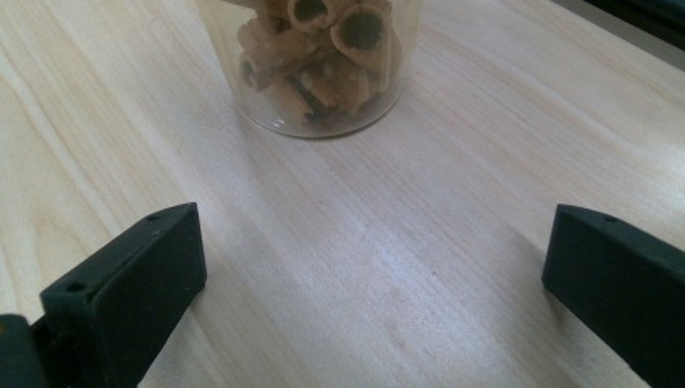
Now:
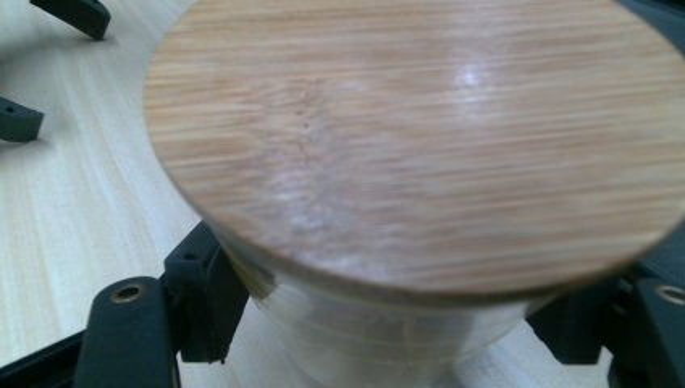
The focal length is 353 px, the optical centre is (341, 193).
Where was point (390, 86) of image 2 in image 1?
out of view
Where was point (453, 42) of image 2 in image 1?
out of view
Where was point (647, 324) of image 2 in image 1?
out of view
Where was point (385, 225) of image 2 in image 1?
out of view
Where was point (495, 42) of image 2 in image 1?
out of view
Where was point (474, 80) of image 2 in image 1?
out of view
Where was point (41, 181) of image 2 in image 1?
out of view
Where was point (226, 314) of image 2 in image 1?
on the gripper
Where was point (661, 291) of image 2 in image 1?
out of view
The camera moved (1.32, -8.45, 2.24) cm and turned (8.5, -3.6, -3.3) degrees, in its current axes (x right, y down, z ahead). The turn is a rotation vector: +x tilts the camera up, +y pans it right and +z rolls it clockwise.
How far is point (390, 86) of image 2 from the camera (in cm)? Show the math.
Match in image 1: out of view, so can't triangulate
Depth by eye ≈ 5.0 cm
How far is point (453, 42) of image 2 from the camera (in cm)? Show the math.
Match in image 1: out of view, so can't triangulate
Depth by eye ≈ 5.5 cm
